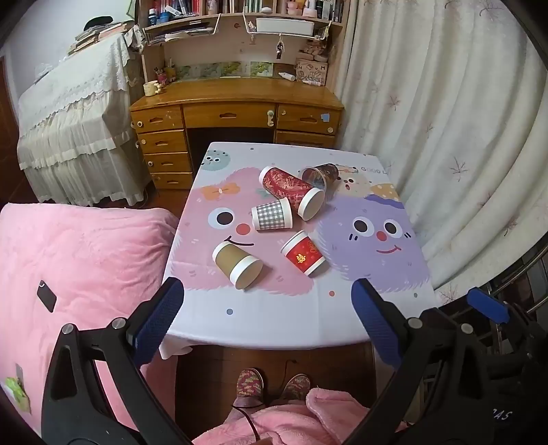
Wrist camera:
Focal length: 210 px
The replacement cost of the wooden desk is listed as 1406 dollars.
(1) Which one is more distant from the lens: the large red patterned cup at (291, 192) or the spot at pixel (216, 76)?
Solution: the spot at pixel (216, 76)
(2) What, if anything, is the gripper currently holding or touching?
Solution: The gripper does not appear to be holding or touching anything.
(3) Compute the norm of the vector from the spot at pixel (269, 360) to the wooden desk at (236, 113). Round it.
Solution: approximately 158 centimeters
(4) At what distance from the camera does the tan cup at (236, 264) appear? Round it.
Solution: approximately 44 centimeters
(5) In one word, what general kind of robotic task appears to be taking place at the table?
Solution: Manipulation
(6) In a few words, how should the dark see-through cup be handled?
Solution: Grip its sides gently.
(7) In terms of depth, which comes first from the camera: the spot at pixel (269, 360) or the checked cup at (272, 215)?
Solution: the checked cup at (272, 215)
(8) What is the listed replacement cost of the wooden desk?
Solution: The listed replacement cost of the wooden desk is 1406 dollars.
